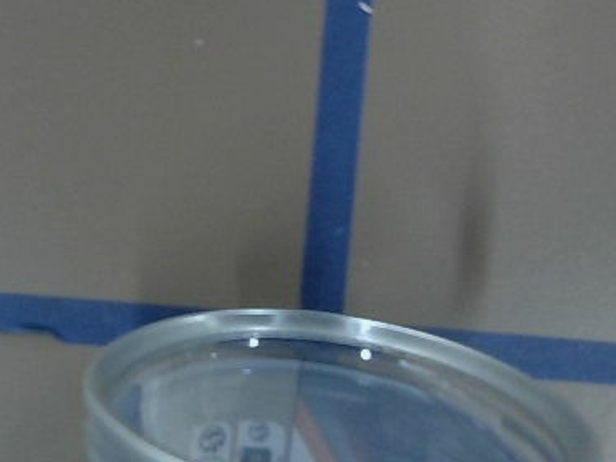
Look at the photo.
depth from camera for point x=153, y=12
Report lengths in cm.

16.0 cm

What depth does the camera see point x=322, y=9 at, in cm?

16.6 cm

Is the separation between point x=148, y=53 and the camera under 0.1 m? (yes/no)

no

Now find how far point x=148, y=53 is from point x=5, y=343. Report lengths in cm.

6.9 cm

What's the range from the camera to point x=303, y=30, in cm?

16.6 cm

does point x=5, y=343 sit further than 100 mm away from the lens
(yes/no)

yes

